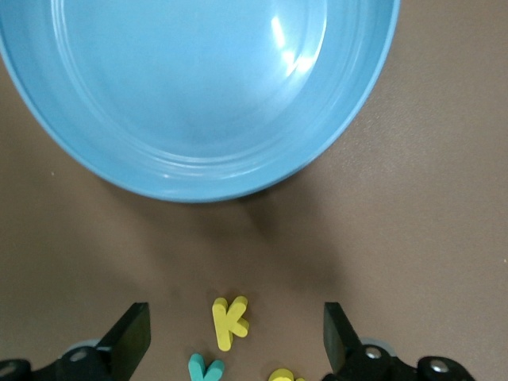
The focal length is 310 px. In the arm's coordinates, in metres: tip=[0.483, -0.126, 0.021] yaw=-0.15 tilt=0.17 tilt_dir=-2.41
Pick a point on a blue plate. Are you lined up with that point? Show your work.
Blue plate: at (199, 95)
Going straight down, the gripper lands at: (245, 281)
Offset right in the picture ≈ -0.023 m
Offset up in the picture ≈ 0.114 m
Picture right, in the arm's axes = (cos(yaw), sin(yaw)) = (cos(-0.15), sin(-0.15)) = (0.989, -0.149)
Picture up, in the arm's axes = (-sin(yaw), cos(yaw)) = (0.149, 0.989)
Move = offset right × picture right + offset up × picture up = -0.023 × (0.989, -0.149) + 0.114 × (0.149, 0.989) = (-0.006, 0.116) m
Goal = tip + move = (0.483, -0.126) + (-0.006, 0.116) = (0.477, -0.010) m
Distance to move = √((-0.006)² + 0.116²) = 0.116 m
Lined up (within 0.02 m)? 0.116 ≥ 0.02, so no
